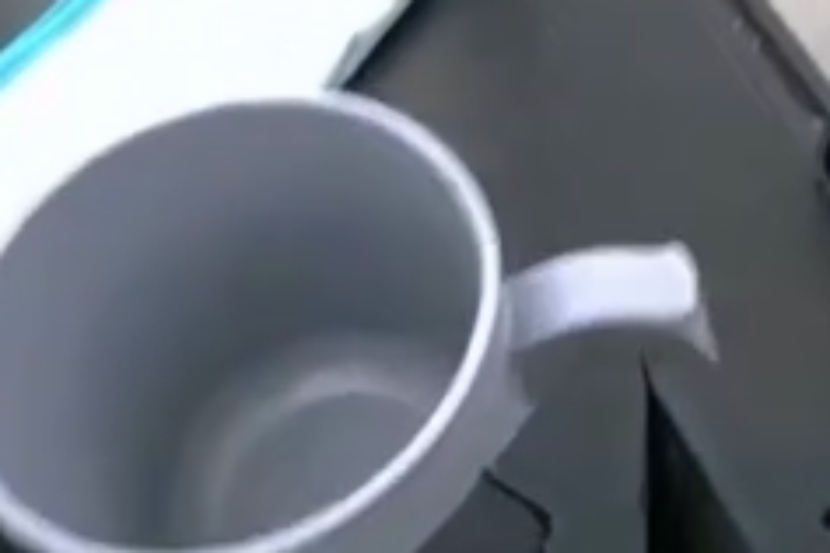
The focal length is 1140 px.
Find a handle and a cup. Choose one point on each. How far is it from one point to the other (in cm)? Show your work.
Handle: pixel (614, 288), depth ~ 18.2 cm
Cup: pixel (232, 393), depth ~ 25.2 cm
Gap across the image ~ 8.5 cm
Depth gap = 25.2 - 18.2 = 7.0 cm
Total distance = sqrt(gap across the image**2 + depth gap**2) = sqrt(8.5**2 + 7.0**2) = 11.0 cm
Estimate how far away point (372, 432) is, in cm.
26.0
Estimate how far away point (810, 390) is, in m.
0.26
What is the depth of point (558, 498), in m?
0.07
